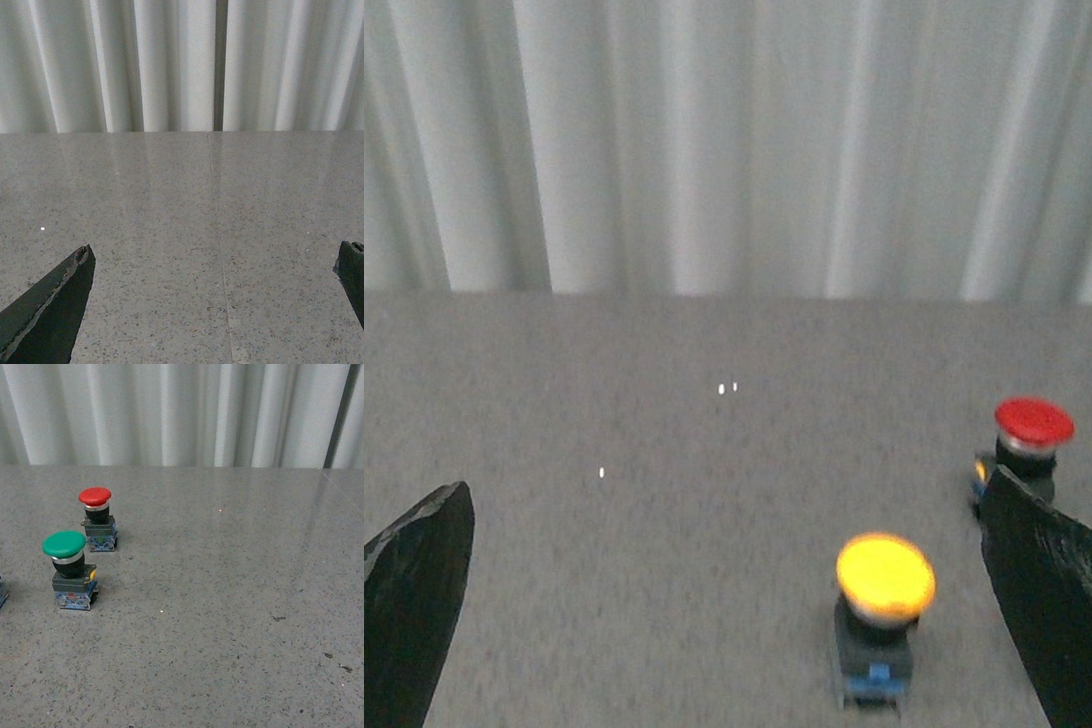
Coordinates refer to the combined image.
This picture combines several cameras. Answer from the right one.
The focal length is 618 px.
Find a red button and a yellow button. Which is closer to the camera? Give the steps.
Red button: pixel (1032, 436), depth: about 31.8 cm
Yellow button: pixel (883, 607), depth: about 24.0 cm
Compare the depths: 24.0 < 31.8
Answer: yellow button
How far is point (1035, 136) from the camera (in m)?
0.553
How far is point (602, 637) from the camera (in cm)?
31.3
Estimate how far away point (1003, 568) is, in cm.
9.2
